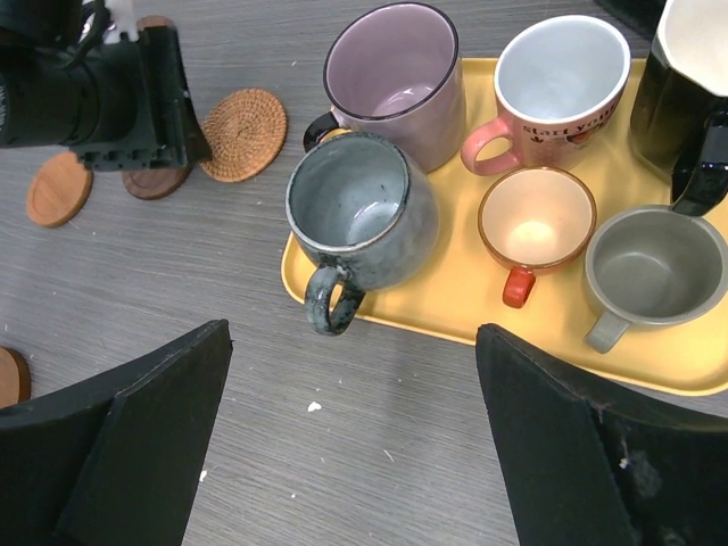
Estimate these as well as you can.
Question: To reach the grey-green mug at (x=362, y=213), does the copper-pink lettered cup at (x=562, y=73) need to go left or right, judging by the image?
Answer: left

Question: Is the grey-green mug at (x=362, y=213) too wide to be grasped by fingers that can open only to 11 cm?
Answer: no

Question: In the picture, would the copper-pink lettered cup at (x=562, y=73) be moved right or left to get to the translucent purple mug at (x=393, y=68)?
Answer: left

Question: To get the tiny orange cup at (x=537, y=215) to the translucent purple mug at (x=393, y=68), which way does it have to go in the frame: down or up?
Answer: up

Question: which way does the tiny orange cup at (x=537, y=215) need to move to get to the grey-green mug at (x=362, y=213)? left or right?
Answer: left

Question: For moving the copper-pink lettered cup at (x=562, y=73) to the yellow tray at (x=453, y=296), state the direction in the image: up or down.
Answer: down

